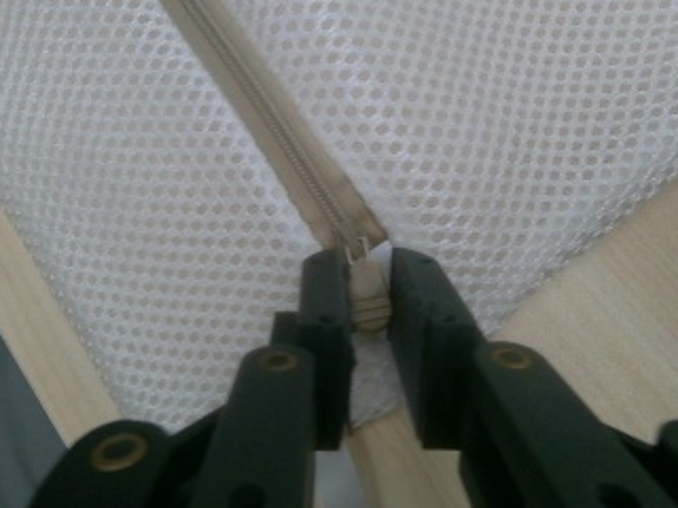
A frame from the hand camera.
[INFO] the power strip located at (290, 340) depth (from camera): not in the image
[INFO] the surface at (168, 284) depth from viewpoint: 11.1cm
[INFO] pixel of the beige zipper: (278, 136)
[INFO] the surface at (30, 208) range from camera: 12.7cm
